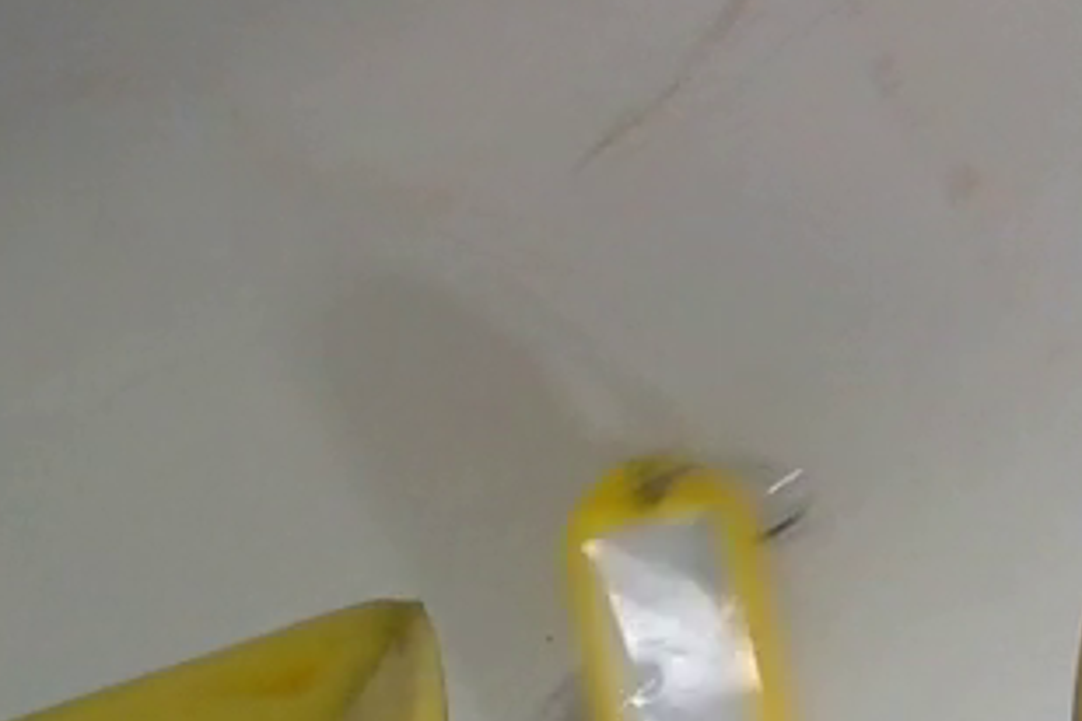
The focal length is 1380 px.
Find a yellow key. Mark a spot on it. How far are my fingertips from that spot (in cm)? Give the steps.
Where the fingertips would meet: at (760, 671), depth ≈ 9.4 cm
Yellow key: at (674, 652), depth ≈ 16.0 cm
Forward = object depth − fingertip depth = 16.0 − 9.4 = 6.6 cm
Right of the fingertips ≈ -0.9 cm
Down from the fingertips ≈ 2.3 cm
Distance = √(forward² + right² + down²) = √(6.6² + (-0.9)² + 2.3²) = 7.0 cm
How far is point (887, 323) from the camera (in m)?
0.16
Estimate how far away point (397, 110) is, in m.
0.17
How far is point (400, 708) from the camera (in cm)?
8.5
